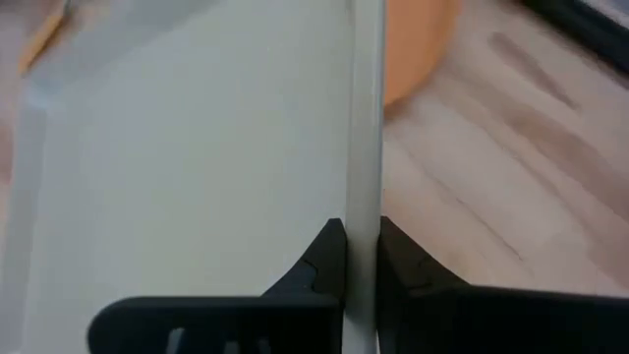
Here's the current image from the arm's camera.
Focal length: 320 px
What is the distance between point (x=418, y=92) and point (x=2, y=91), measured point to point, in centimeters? 52.4
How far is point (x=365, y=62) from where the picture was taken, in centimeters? 8.6
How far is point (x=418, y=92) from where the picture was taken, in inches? 12.0
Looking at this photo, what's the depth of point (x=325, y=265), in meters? 0.071
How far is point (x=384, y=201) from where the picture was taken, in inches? 11.5
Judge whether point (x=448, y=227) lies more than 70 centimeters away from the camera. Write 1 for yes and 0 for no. 0
